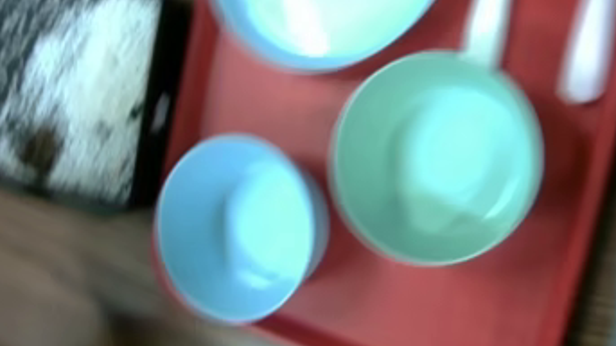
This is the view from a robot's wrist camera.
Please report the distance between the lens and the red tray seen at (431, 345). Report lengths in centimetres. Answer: 36.2 centimetres.
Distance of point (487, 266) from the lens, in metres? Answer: Close to 0.345 metres.
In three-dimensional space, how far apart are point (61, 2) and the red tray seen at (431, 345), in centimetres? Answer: Looks like 41.1 centimetres.
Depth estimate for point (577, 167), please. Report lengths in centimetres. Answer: Roughly 32.0 centimetres from the viewpoint.
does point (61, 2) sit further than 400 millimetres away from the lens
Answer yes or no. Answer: yes
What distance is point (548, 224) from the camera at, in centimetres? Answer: Roughly 32.8 centimetres from the viewpoint.
